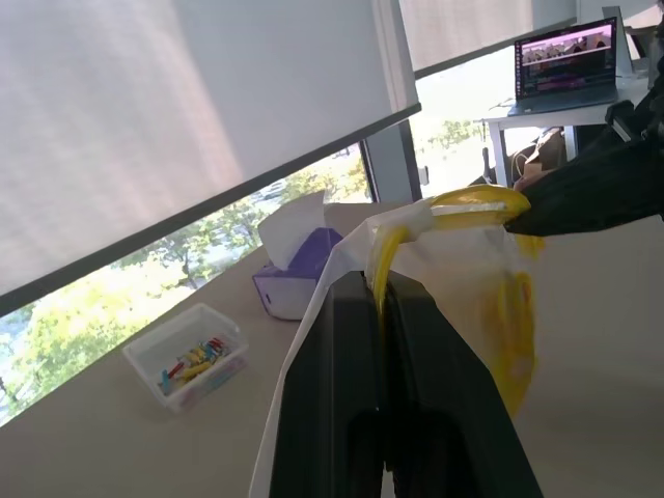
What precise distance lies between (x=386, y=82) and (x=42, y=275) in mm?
990

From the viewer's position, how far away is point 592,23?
1297 mm

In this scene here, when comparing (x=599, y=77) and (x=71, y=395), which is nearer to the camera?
(x=71, y=395)

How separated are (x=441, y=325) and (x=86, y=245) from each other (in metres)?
0.76

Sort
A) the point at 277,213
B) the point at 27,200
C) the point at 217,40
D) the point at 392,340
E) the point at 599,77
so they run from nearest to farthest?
the point at 392,340
the point at 277,213
the point at 27,200
the point at 217,40
the point at 599,77

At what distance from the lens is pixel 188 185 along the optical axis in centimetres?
80.0

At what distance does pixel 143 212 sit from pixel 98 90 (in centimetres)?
21.4

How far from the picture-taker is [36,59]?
613 mm

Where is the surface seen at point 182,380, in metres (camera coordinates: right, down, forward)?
(-0.151, 0.134, 0.423)

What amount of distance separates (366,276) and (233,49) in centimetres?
87.9

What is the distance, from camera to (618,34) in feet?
4.18

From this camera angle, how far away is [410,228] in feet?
0.31

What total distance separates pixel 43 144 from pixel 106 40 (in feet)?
0.67

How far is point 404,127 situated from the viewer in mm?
1414

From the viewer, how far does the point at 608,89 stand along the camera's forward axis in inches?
50.80

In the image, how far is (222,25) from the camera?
80.7 centimetres

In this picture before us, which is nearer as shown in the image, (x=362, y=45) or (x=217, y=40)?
(x=217, y=40)

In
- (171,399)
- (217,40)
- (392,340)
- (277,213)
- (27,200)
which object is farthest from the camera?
(217,40)

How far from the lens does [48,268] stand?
25.91 inches

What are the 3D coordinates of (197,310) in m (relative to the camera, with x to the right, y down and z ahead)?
(-0.158, 0.072, 0.496)

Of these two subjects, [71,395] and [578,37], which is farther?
[578,37]

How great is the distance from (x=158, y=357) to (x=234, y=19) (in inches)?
27.59

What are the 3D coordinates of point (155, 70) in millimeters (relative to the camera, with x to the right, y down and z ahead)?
(-310, -328, 731)
